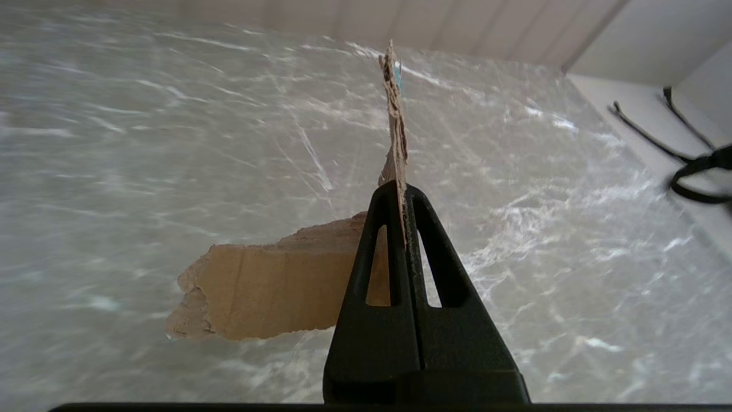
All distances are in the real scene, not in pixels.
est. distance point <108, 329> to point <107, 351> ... 1.3 centimeters.
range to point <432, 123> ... 49.9 centimeters.
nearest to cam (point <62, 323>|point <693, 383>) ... Point <62, 323>.
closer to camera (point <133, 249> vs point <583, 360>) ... Point <133, 249>.
